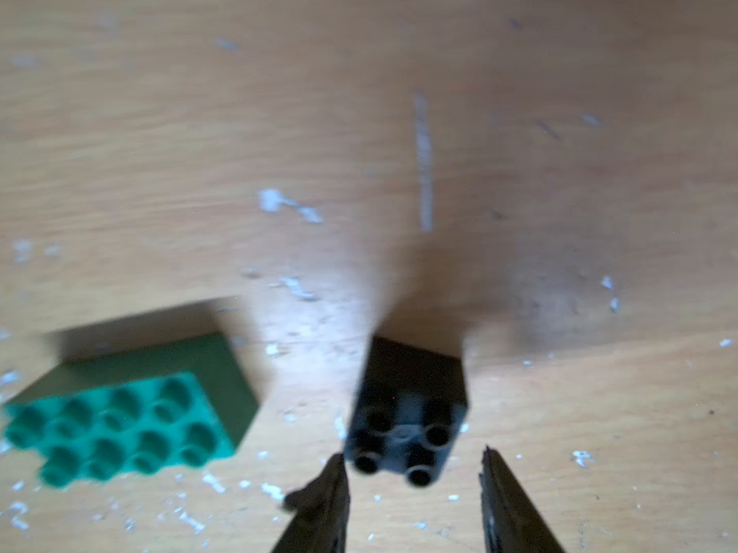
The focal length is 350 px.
Depth to the surface at <301, 402>, please. 123 millimeters
Can you measure the surface at <312, 197> to the surface at <277, 452>? 93 millimeters
Are the camera and the surface at <562, 292> less than 40 millimeters apart? no
what depth is the surface at <62, 365> at 127 millimeters
distance from camera to the surface at <501, 145>? 82 millimeters
Tell me the distance from the camera to the surface at <277, 452>. 135 millimeters
What's the depth to the surface at <312, 197>? 94 millimeters
camera to the surface at <316, 167> distance pls 90 millimeters
